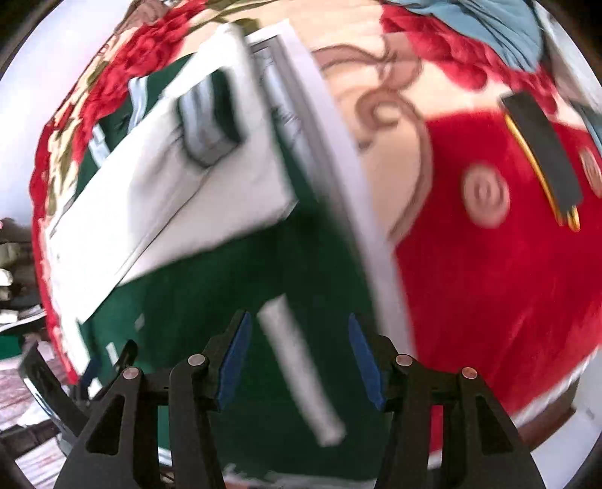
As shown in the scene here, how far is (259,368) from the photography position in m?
0.21

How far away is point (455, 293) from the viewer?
169 millimetres

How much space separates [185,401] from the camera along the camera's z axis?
50 mm

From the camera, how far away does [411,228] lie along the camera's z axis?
17.7cm

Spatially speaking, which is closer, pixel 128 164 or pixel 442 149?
pixel 442 149

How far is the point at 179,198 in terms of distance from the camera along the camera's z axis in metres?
0.22

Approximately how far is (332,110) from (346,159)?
5.2 cm

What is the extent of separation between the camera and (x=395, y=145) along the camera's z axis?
174 mm

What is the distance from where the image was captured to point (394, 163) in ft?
0.58

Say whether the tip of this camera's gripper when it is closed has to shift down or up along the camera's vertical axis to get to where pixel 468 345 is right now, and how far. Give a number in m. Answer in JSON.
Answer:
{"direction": "down", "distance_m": 0.053}

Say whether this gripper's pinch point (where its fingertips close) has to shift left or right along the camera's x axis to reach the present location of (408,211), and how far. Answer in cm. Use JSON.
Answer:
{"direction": "right", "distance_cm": 8.7}

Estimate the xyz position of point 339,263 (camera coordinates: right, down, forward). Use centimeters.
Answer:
(2.8, 0.9, 18.5)

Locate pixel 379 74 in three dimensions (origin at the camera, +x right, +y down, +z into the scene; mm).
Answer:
(75, -177, 167)

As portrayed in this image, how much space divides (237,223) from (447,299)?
0.673ft

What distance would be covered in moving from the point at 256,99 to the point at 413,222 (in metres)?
0.20

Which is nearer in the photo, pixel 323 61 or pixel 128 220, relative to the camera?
pixel 323 61

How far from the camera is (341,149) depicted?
178mm

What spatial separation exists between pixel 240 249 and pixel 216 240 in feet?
0.10

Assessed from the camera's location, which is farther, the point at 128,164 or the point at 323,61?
the point at 128,164

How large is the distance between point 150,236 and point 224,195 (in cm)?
12.1

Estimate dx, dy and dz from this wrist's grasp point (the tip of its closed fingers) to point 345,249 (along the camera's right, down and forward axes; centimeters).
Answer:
(3.2, -3.9, 5.4)

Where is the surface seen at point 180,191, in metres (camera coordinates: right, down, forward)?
(-0.137, -0.067, 0.220)

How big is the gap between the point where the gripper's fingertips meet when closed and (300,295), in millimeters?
67

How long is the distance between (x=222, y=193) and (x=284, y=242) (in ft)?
0.26

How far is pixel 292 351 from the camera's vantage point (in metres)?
0.20
